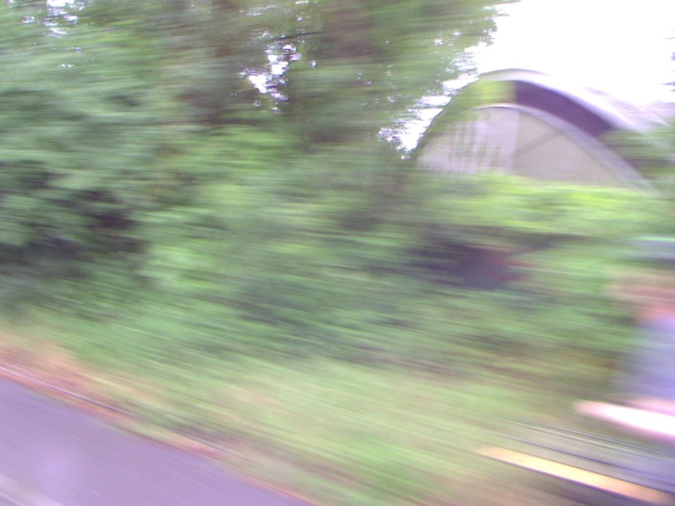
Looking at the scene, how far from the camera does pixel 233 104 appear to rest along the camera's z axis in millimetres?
8949

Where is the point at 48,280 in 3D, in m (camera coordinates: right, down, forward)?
(-3.36, 0.32, 7.48)

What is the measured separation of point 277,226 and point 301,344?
49.9 inches

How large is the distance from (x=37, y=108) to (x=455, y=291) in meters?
4.96

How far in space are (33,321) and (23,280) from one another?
0.65 metres

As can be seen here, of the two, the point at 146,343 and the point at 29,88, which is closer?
the point at 146,343

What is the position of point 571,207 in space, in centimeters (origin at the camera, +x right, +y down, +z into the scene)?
(358, -67, 898)

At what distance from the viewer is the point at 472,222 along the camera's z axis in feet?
25.0

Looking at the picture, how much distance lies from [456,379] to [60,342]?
12.9 ft

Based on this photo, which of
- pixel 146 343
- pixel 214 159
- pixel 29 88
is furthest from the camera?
pixel 214 159

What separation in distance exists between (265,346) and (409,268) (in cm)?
242

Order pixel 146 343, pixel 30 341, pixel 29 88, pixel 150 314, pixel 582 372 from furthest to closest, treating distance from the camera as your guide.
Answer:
pixel 29 88 → pixel 30 341 → pixel 150 314 → pixel 146 343 → pixel 582 372

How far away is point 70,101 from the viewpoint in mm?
6838

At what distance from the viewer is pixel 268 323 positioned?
18.2 feet

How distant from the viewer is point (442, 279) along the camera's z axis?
670 cm

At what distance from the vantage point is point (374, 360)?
5264mm

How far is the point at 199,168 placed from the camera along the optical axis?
7.28m

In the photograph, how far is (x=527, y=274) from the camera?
6493 mm

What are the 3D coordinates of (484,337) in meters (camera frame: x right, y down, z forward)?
(1.40, 0.77, 5.63)

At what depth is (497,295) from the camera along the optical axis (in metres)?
6.62

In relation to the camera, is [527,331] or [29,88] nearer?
[527,331]

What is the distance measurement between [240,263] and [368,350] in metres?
1.62

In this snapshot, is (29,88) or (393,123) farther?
(29,88)
